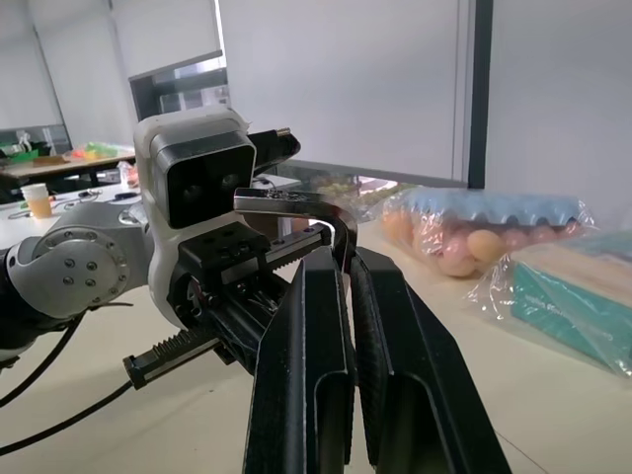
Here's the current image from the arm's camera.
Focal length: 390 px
Query: In three-dimensional space, how far apart are the spot at pixel column 497, row 226 and the spot at pixel column 522, row 269?
Result: about 11.7 cm
Query: checking depth order, the spot at pixel column 518, row 267 or the spot at pixel column 515, row 243 nearer the camera?
Result: the spot at pixel column 518, row 267
Query: Which lies at a shorter distance from the camera: the spot at pixel column 373, row 337 or the spot at pixel column 522, row 269?
Result: the spot at pixel column 373, row 337
